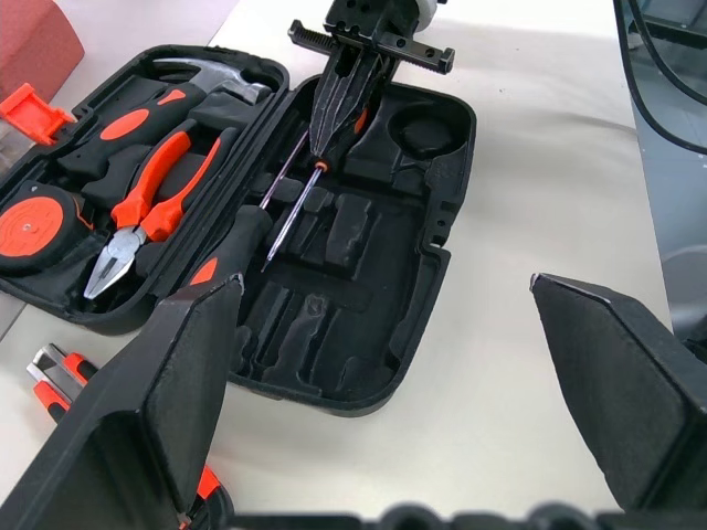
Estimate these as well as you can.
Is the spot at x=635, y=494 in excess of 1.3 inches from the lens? Yes
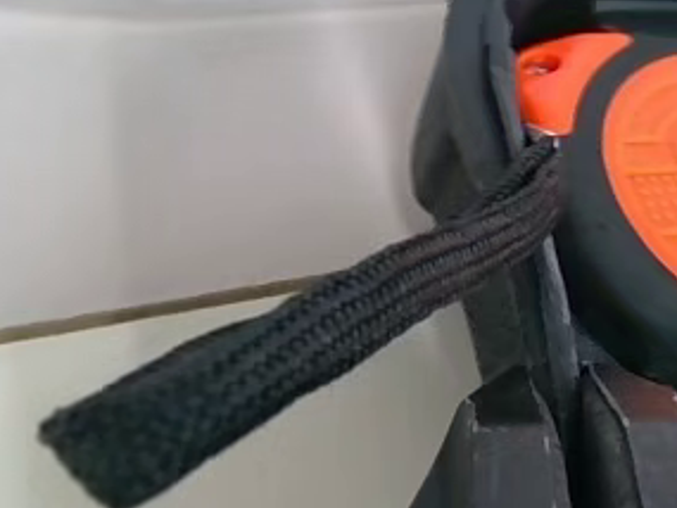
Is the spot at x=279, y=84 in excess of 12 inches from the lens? No
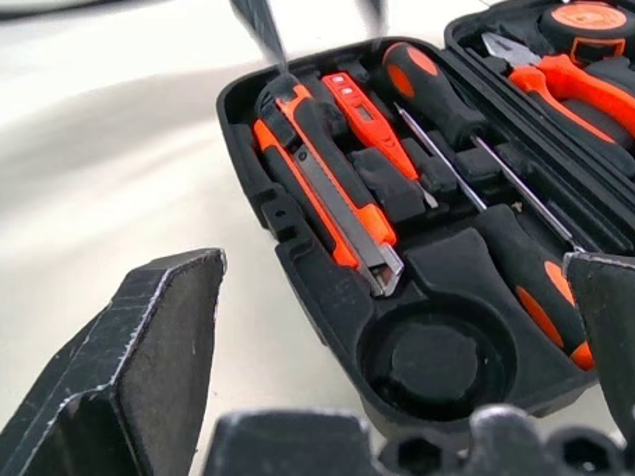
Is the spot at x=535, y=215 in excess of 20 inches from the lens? No
